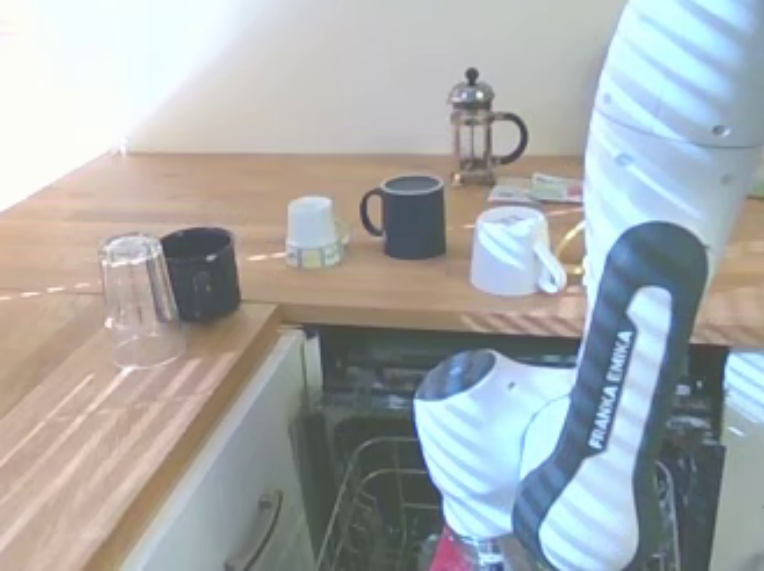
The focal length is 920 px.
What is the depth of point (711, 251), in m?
0.56
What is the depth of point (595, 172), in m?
0.59
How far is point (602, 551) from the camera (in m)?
0.60
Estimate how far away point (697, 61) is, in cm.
53.6
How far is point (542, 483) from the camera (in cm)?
61.0
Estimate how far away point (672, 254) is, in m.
0.55
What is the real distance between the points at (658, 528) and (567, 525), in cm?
6.1
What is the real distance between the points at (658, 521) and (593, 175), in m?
0.23
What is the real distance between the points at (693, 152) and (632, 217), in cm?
5.2
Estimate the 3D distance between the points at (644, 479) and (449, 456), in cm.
16.0
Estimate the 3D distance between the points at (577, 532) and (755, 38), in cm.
32.3
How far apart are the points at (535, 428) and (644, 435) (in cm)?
11.0
